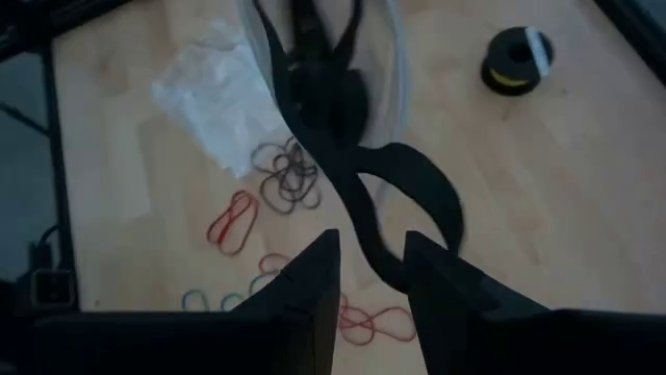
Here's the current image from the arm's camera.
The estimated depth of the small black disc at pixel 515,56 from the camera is 14.5 inches.
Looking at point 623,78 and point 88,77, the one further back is point 88,77.
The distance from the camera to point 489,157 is 14.6 inches.
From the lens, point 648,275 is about 12.4 inches away.
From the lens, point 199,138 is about 17.5 inches away.
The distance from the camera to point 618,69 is 14.7 inches.
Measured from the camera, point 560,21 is 15.8 inches away.
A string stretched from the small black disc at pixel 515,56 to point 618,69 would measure 4.7 inches.
